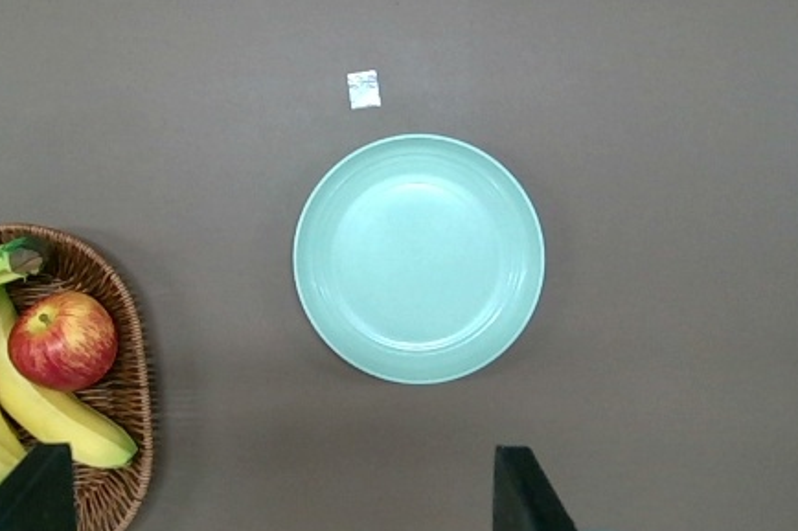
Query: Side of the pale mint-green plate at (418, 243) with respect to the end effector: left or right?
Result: right
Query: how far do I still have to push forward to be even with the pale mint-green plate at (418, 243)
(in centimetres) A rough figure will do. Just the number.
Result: 42
